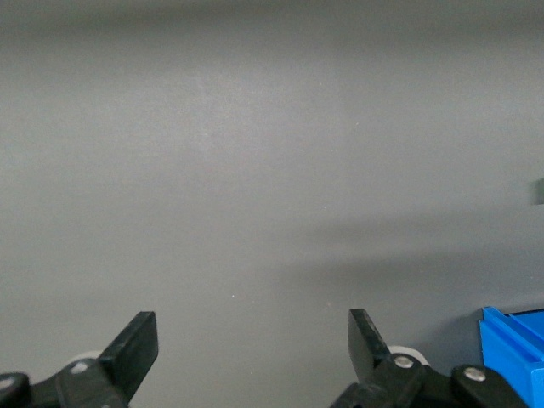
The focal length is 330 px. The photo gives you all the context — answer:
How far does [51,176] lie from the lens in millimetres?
533

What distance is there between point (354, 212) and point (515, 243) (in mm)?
258

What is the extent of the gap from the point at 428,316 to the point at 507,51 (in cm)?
41.9

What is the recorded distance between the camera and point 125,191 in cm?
53.1

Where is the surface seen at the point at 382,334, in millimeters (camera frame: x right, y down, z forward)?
(178, 211, 544)

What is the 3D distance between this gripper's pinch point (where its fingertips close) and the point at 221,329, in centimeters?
42.6

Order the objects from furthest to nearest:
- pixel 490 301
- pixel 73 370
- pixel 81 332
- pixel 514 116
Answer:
pixel 81 332
pixel 490 301
pixel 514 116
pixel 73 370

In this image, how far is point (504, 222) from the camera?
0.510 m

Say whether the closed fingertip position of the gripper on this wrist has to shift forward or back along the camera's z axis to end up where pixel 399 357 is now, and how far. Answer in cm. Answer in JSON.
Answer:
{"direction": "back", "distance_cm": 5.8}

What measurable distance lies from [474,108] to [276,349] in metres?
0.494

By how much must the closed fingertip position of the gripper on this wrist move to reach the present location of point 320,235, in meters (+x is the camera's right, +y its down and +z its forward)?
(0.084, -0.017, 0.362)

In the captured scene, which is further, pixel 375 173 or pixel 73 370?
pixel 375 173

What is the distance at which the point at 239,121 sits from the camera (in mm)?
507

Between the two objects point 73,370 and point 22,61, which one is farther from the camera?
point 22,61

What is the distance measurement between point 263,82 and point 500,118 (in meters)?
0.360

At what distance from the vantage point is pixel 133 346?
127 millimetres

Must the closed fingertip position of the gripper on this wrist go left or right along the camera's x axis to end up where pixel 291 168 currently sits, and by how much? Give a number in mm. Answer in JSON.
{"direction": "right", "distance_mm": 36}

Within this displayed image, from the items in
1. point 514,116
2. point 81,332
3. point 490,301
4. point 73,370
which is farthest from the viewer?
point 81,332

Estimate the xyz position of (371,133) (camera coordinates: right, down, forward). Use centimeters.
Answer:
(14.8, -11.4, 50.0)

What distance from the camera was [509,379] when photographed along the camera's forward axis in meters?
0.467

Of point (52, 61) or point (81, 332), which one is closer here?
point (52, 61)

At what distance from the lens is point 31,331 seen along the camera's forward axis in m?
0.574

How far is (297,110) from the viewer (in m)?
0.501

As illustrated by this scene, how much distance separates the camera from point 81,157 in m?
0.526

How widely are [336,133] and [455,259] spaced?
0.909 feet

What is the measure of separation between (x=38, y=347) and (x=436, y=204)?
0.718 meters

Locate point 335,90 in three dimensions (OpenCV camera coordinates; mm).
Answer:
(91, -176, 494)
